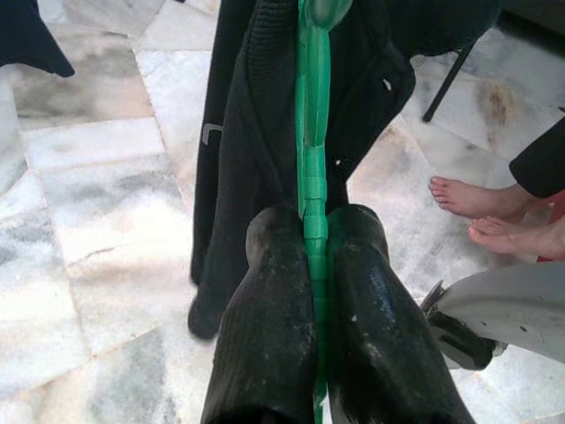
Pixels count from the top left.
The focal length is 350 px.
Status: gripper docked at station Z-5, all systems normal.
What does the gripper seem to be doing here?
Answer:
It seems to be holding a hanger with a dark garment on it.
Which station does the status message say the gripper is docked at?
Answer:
The gripper is docked at station Z-5.
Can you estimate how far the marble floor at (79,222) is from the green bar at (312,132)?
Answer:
32.4 inches
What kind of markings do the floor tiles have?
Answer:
Grey and brownish marble-like veining
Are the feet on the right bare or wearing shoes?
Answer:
Bare
